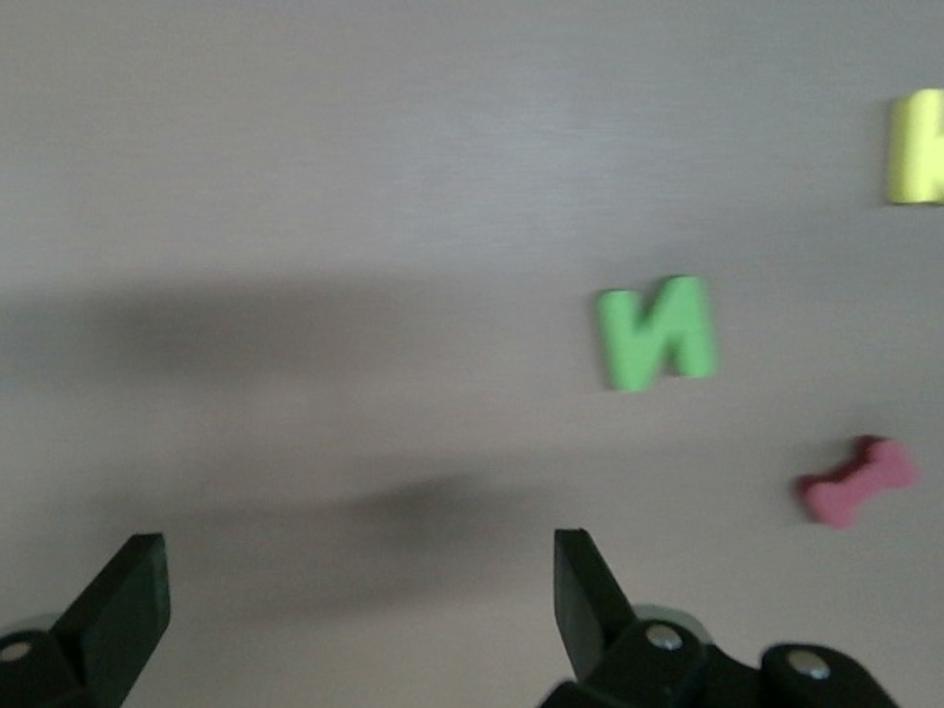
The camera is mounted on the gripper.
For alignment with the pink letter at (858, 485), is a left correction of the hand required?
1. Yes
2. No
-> 2
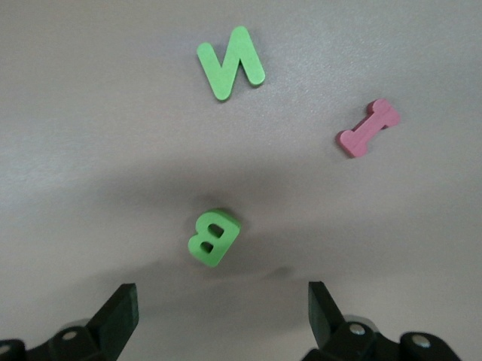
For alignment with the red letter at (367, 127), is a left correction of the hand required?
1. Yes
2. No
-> 2
